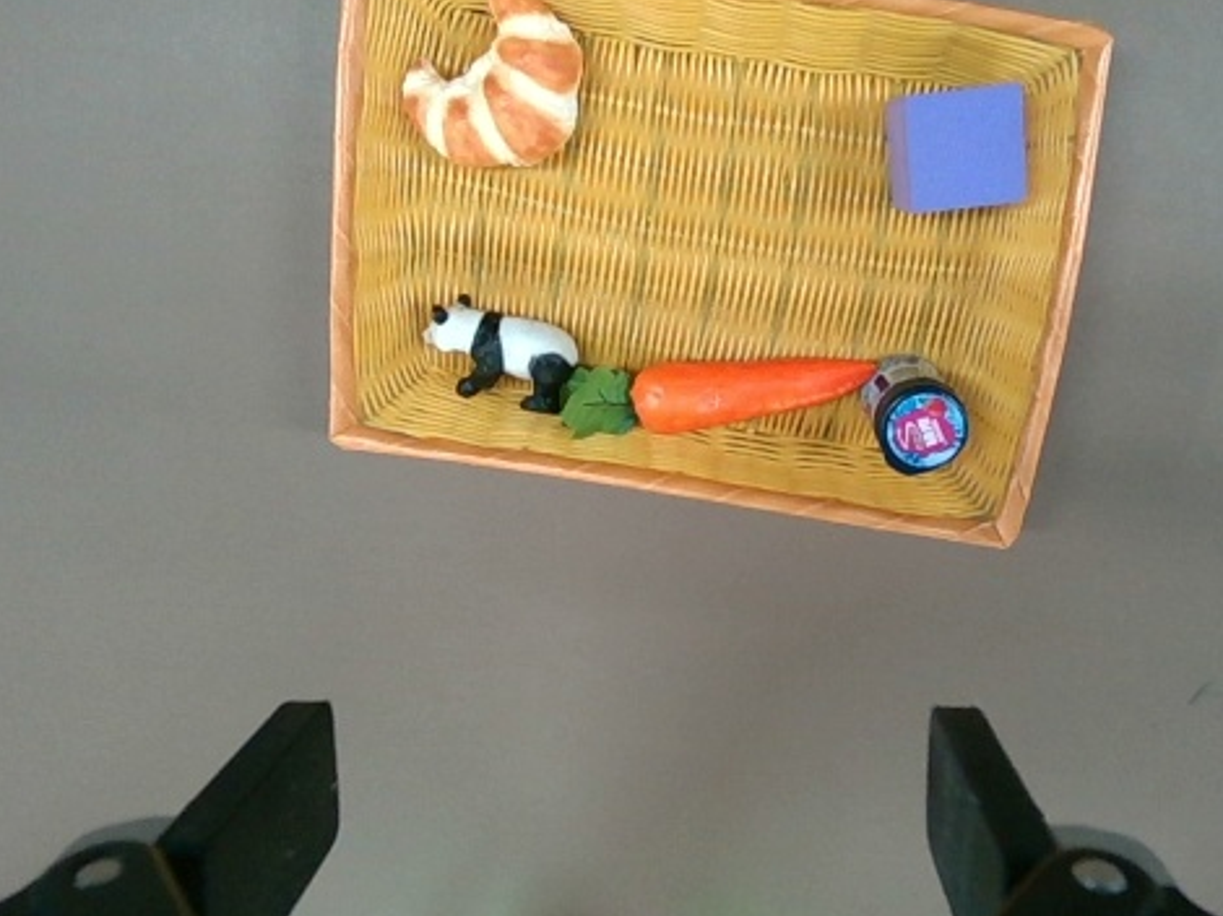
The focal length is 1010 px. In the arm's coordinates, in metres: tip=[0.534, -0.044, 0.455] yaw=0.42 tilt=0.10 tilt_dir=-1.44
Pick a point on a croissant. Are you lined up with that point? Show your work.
Croissant: at (506, 113)
Where the gripper would land: (700, 349)
Error right in the picture ≈ -0.100 m
Error up in the picture ≈ 0.137 m
Picture right, in the arm's axes = (cos(yaw), sin(yaw)) = (cos(0.42), sin(0.42)) = (0.913, 0.408)
Picture up, in the arm's axes = (-sin(yaw), cos(yaw)) = (-0.408, 0.913)
Move = error right × picture right + error up × picture up = -0.100 × (0.913, 0.408) + 0.137 × (-0.408, 0.913) = (-0.147, 0.084) m
Goal = tip + move = (0.534, -0.044) + (-0.147, 0.084) = (0.387, 0.040) m
Distance to move = √((-0.147)² + 0.084²) = 0.169 m
Lined up (within 0.02 m)? 0.169 ≥ 0.02, so no
